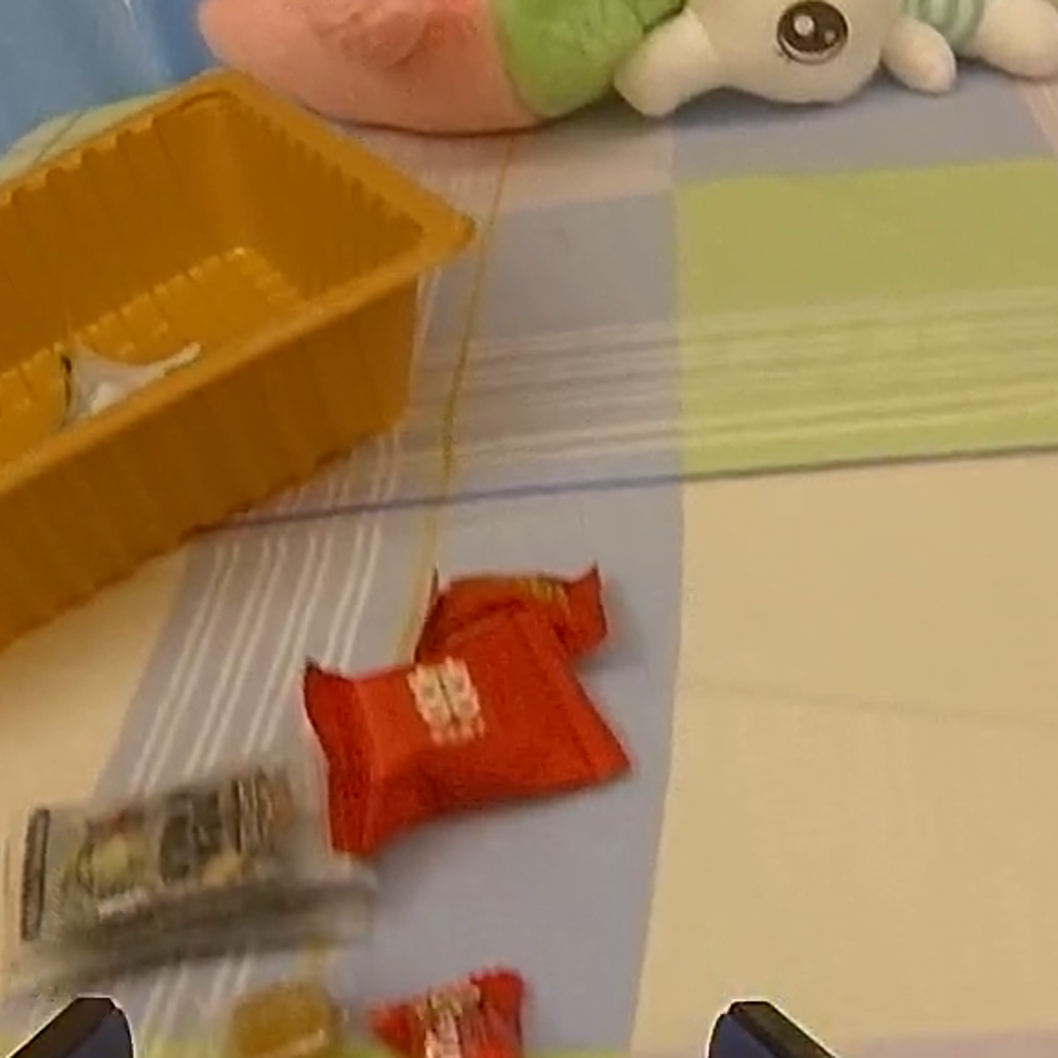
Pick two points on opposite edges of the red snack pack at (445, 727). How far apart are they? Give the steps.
Physical span ~ 6.2 cm
Edges: (325, 764), (580, 686)
Span in the image = sqrt((580 - 325)**2 + (764 - 686)**2) = 267 px
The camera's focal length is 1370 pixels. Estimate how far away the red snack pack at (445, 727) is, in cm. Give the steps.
Distance from the camera = focal length * physical span / span in the image = 1370 * 6.2 / 267 = 31.8 cm
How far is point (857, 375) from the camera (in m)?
0.38
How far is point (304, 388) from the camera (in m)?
0.38
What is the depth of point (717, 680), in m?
0.32
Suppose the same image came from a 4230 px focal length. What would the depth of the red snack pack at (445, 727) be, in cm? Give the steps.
Distance from the camera = focal length * physical span / span in the image = 4230 * 6.2 / 267 = 98.2 cm
